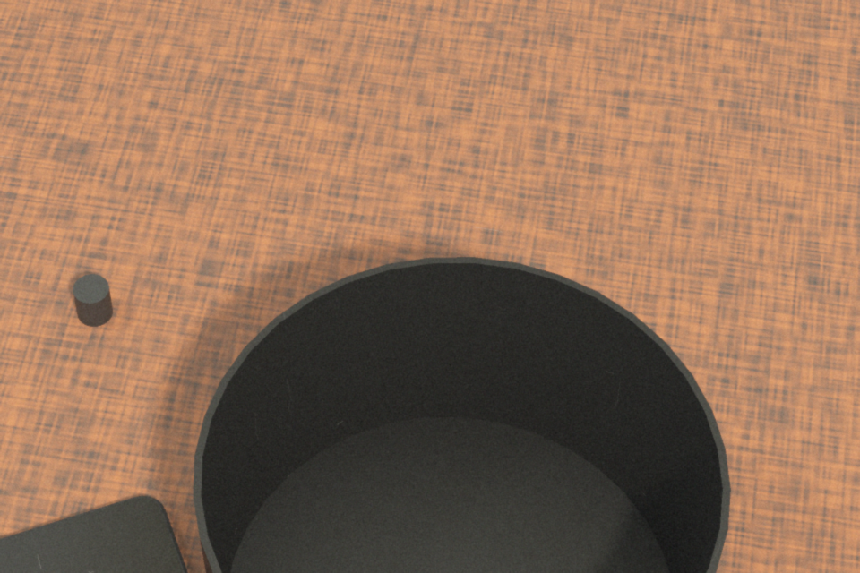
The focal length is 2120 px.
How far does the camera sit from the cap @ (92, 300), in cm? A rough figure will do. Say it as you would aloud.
ninety-four centimetres
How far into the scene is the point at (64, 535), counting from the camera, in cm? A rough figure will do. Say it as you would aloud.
eighty-nine centimetres
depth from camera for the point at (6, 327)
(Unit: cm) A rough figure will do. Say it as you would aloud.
ninety-six centimetres
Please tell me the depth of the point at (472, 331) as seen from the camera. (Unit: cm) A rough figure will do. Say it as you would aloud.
eighty-eight centimetres
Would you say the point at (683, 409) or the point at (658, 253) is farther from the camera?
the point at (658, 253)
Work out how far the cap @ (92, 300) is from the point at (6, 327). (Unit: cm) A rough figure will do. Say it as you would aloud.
four centimetres
